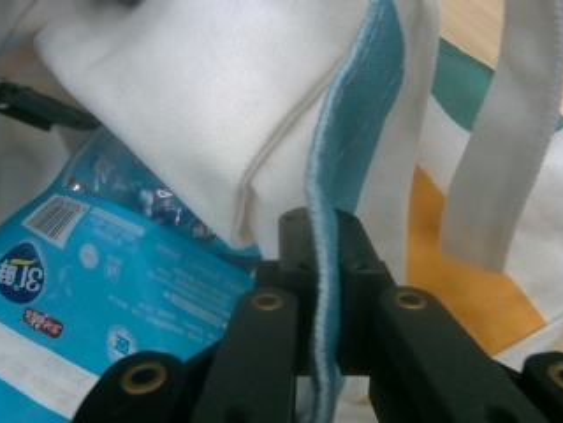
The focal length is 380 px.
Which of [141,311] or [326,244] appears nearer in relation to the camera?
[326,244]

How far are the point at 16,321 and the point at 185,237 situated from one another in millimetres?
92

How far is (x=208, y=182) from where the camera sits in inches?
5.75

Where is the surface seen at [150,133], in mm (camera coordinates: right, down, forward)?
(-54, -32, 156)

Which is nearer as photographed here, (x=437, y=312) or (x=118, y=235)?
(x=437, y=312)

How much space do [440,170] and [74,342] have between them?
0.721ft

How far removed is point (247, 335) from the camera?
2.42 inches

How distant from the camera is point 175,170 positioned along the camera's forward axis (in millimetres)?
156

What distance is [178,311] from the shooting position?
0.183 m

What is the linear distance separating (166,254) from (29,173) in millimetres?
111

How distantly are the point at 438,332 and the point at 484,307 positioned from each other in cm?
17.0

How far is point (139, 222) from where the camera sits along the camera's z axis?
0.193 meters

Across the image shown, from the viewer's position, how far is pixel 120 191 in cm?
20.9

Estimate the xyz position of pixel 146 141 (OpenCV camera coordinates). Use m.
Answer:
(-0.055, -0.029, 0.157)

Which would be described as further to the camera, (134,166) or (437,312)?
(134,166)

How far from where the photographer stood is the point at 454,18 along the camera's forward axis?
30.7 cm

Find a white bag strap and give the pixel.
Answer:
(514, 133)

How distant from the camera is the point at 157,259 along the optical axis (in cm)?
18.8
